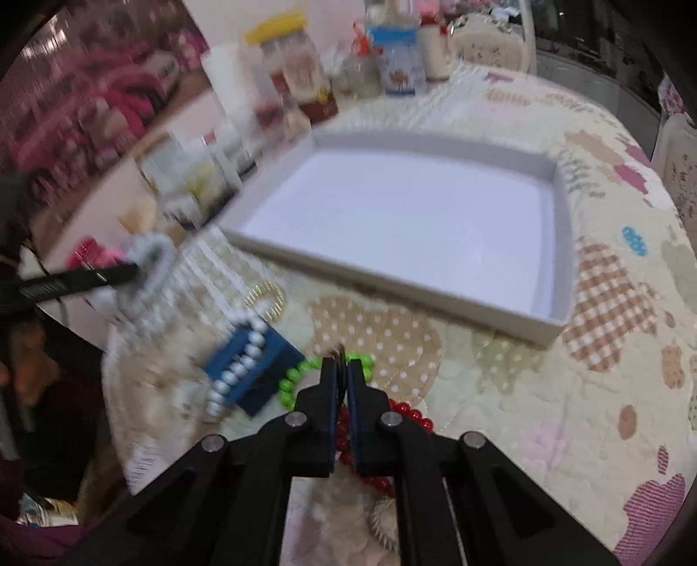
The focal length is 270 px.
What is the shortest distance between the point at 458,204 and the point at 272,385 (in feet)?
0.741

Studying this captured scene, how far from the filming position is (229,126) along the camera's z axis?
0.296m

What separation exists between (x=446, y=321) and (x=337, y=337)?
0.260ft

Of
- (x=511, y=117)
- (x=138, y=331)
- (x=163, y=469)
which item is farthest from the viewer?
(x=511, y=117)

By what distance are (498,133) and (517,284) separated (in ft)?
0.908

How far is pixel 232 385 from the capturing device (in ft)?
0.559

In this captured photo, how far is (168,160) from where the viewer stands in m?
0.316

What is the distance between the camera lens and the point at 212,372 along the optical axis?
178mm

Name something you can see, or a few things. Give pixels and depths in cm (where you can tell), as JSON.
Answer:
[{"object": "gold ring", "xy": [266, 296]}, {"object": "red bead bracelet", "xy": [410, 414]}, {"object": "empty tray", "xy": [562, 244], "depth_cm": 15.5}, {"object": "green bead bracelet", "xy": [296, 375]}]

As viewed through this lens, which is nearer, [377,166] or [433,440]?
[433,440]

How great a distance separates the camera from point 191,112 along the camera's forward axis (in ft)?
1.192

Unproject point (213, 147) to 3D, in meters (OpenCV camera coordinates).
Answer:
(-0.172, -0.211, 0.302)

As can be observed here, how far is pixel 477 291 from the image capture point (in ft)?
0.576

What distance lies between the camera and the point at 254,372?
0.555 ft

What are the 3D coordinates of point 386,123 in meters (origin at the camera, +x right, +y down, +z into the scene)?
(0.083, -0.287, 0.367)

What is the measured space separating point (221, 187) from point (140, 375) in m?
0.304

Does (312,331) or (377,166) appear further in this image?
(377,166)

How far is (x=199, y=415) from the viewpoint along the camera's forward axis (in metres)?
0.158
